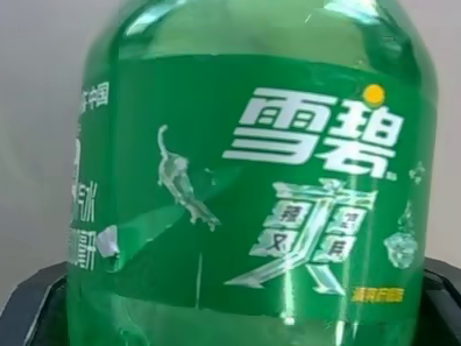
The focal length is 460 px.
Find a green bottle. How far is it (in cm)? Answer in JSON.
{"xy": [252, 242], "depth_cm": 6.2}
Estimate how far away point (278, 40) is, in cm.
6.3
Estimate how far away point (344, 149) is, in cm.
6.2
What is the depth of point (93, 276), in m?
0.068
